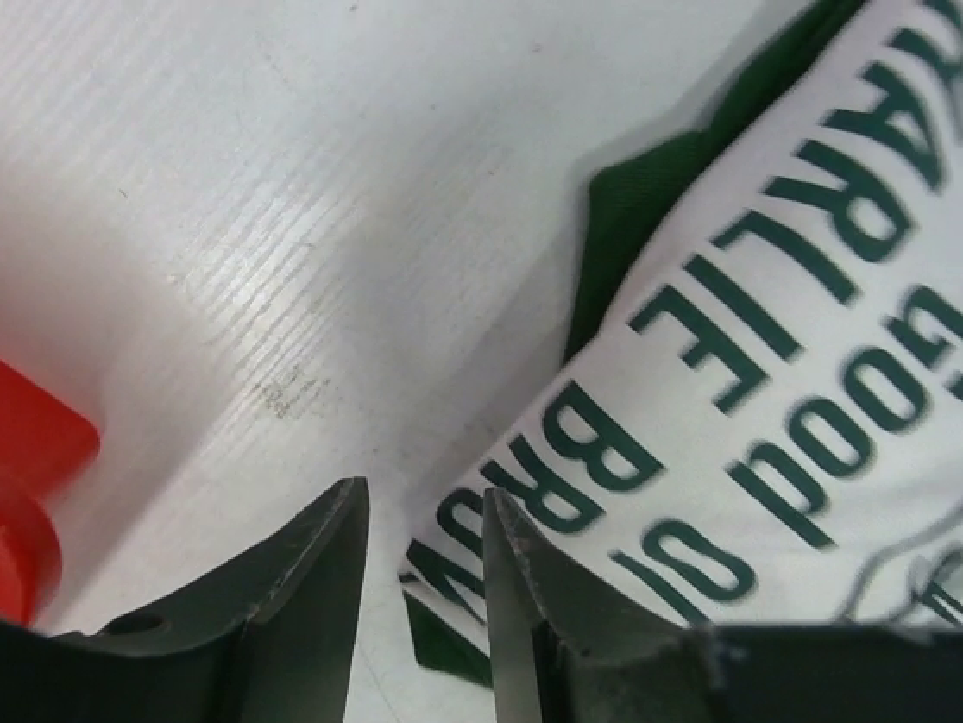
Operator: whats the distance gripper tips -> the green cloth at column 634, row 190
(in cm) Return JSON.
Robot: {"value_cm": 9.3}
